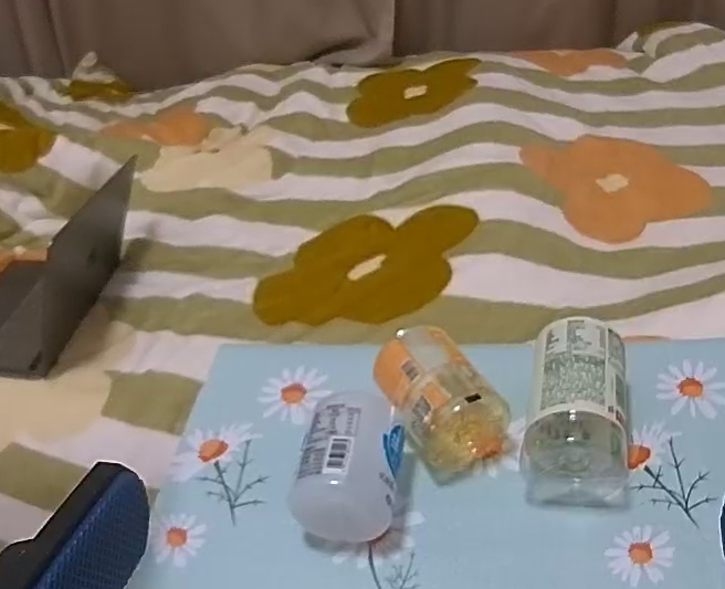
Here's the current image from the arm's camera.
Please report the distance between the lens and point (515, 307). [cm] Leave out the unit.
76.7
Please report the distance between the lens and point (97, 4). [cm] Leave out the unit.
156.0
Please report the distance between the lens and point (289, 161). [cm] Leave out the unit.
117.1
Please report the distance between the lens and point (418, 480). [cm] Leave out the unit.
41.9
Please report the distance between the lens and point (716, 203). [cm] Leave out the unit.
90.0
